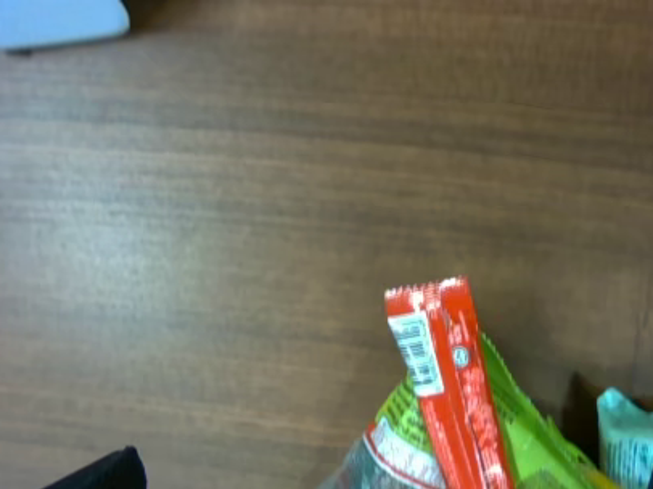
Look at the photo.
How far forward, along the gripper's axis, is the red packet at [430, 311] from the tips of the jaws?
4.3 inches
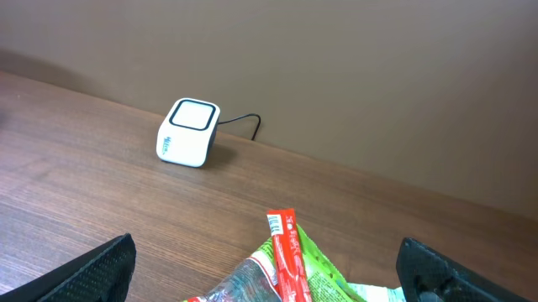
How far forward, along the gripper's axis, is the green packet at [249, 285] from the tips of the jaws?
4.5 inches
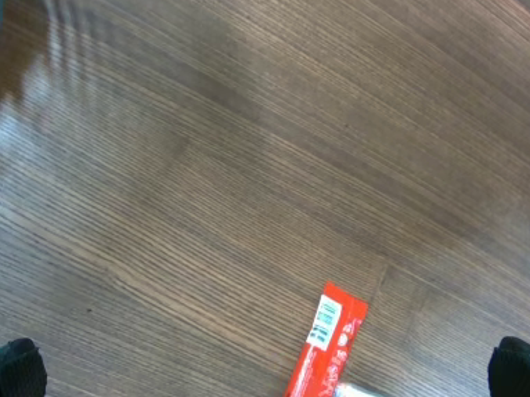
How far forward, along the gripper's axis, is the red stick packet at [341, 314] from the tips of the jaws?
6.6 inches
